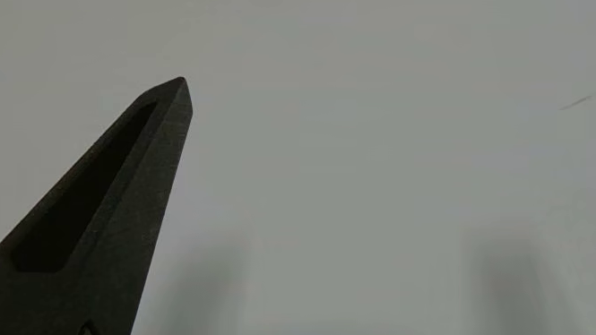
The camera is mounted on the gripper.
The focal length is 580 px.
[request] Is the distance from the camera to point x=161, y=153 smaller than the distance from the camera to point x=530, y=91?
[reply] Yes
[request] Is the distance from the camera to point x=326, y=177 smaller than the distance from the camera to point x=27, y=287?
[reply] No
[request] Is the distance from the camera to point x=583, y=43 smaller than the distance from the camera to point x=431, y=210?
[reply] No
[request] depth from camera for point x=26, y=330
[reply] ~7.0 centimeters
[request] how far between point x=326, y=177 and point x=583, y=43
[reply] ~15.1 centimeters
